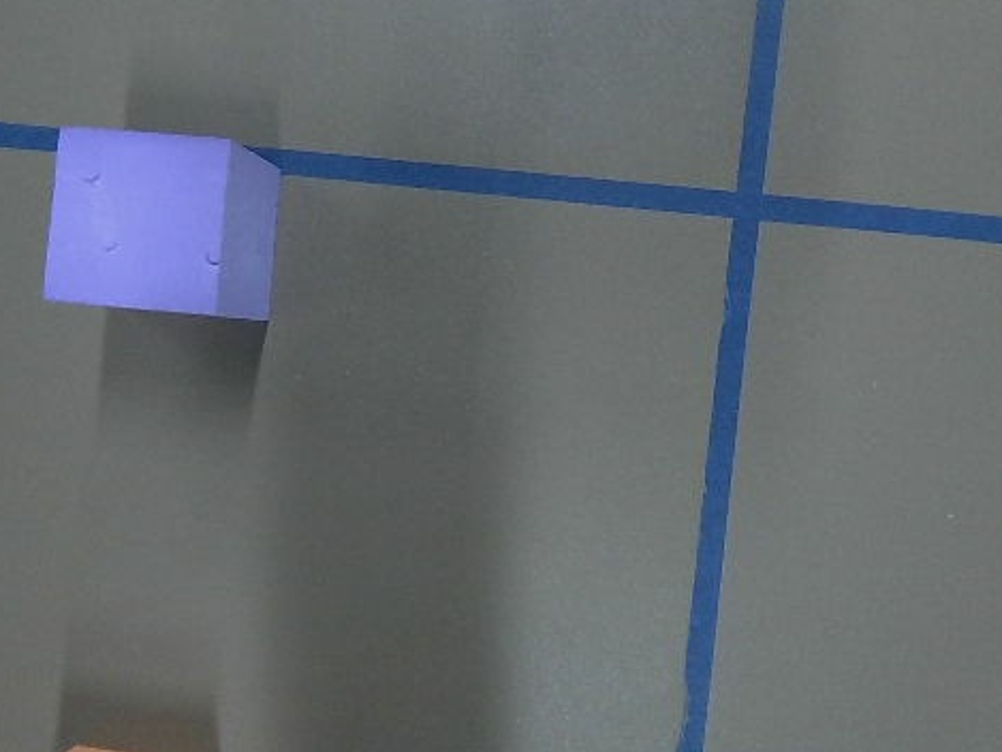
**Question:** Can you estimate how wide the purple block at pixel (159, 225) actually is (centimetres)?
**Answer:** 8.1 centimetres

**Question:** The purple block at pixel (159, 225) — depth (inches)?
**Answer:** 13.2 inches

